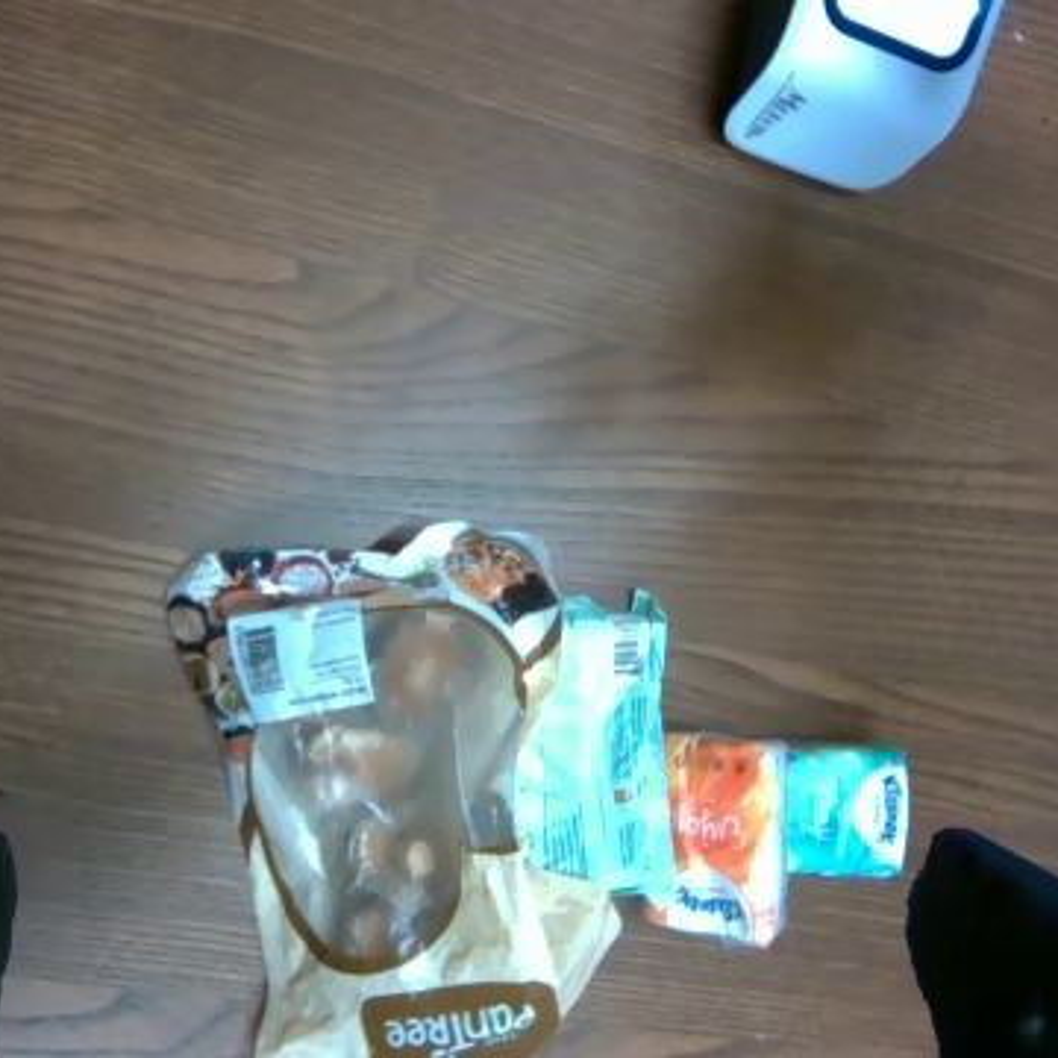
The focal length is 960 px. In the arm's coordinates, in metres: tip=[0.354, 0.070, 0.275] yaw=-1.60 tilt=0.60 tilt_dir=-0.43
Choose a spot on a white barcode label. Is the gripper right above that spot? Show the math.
White barcode label: pixel (295, 648)
Spot straight below the gripper: (263, 689)
Error right in the picture: about 0.010 m
Error up in the picture: about 0.014 m
Picture right, in the arm's axes = (cos(yaw), sin(yaw)) = (cos(-1.60), sin(-1.60)) = (-0.029, -1.000)
Picture up, in the arm's axes = (-sin(yaw), cos(yaw)) = (1.000, -0.029)
Move = error right * picture right + error up * picture up = 0.010 * (-0.029, -1.000) + 0.014 * (1.000, -0.029) = (0.014, -0.010) m
Goal = tip + move = (0.354, 0.070) + (0.014, -0.010) = (0.368, 0.060) m
Distance to move = sqrt(0.014^2 + (-0.010)^2) = 0.017 m
Lined up (within 0.02 m)? 0.017 < 0.02, so yes
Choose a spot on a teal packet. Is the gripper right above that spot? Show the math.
Teal packet: pixel (844, 797)
Spot straight below the gripper: (263, 689)
Error right in the picture: about 0.242 m
Error up in the picture: about -0.049 m
Picture right, in the arm's axes = (cos(yaw), sin(yaw)) = (cos(-1.60), sin(-1.60)) = (-0.029, -1.000)
Picture up, in the arm's axes = (-sin(yaw), cos(yaw)) = (1.000, -0.029)
Move = error right * picture right + error up * picture up = 0.242 * (-0.029, -1.000) + (-0.049) * (1.000, -0.029) = (-0.056, -0.241) m
Goal = tip + move = (0.354, 0.070) + (-0.056, -0.241) = (0.298, -0.171) m
Distance to move = sqrt((-0.056)^2 + (-0.241)^2) = 0.247 m
Lined up (within 0.02 m)? 0.247 >= 0.02, so no
